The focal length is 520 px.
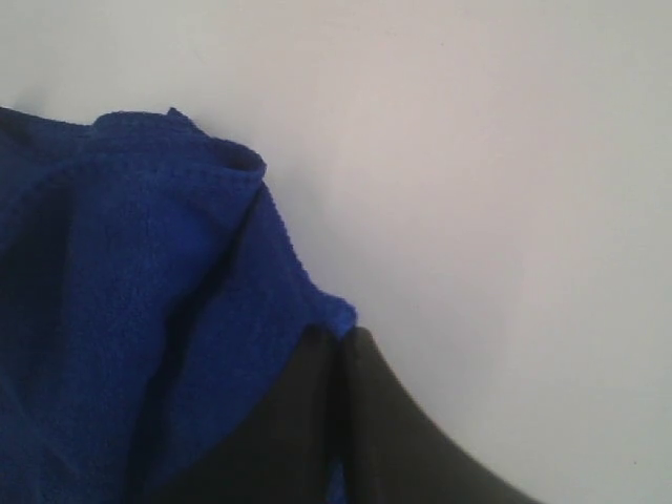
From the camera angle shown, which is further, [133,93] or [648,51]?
[133,93]

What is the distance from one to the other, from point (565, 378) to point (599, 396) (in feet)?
0.036

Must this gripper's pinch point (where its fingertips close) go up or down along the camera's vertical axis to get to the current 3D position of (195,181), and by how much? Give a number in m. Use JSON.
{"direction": "up", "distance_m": 0.047}

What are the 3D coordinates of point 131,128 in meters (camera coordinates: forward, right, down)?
(0.179, -0.070, -0.034)

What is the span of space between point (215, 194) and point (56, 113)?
0.366 ft

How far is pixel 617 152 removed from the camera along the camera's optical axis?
0.589ft

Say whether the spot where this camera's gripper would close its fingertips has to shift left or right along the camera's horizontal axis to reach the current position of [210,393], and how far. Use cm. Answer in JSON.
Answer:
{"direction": "left", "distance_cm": 4.0}

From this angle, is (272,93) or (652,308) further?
(272,93)

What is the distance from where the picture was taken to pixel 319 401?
0.279 ft

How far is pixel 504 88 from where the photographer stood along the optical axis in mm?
192

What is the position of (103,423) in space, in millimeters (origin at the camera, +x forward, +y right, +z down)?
(161, -71, 60)

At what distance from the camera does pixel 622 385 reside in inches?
6.49

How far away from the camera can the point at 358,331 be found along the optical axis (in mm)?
114

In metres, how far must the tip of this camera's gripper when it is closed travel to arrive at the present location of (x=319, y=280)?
0.072

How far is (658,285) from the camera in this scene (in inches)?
6.64

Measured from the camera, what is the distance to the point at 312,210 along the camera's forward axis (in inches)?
7.76

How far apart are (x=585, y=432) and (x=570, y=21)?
0.143 metres

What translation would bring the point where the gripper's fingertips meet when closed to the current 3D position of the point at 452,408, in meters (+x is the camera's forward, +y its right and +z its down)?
(0.053, 0.040, 0.028)

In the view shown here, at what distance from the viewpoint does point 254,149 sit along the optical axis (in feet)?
0.681

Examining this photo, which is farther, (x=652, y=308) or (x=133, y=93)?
(x=133, y=93)

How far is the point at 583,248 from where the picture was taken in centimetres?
17.6

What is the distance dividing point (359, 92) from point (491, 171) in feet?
0.195

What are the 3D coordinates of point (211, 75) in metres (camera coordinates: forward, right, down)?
(0.218, -0.052, -0.064)

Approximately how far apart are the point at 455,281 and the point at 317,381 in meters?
0.102

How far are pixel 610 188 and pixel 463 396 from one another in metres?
0.086
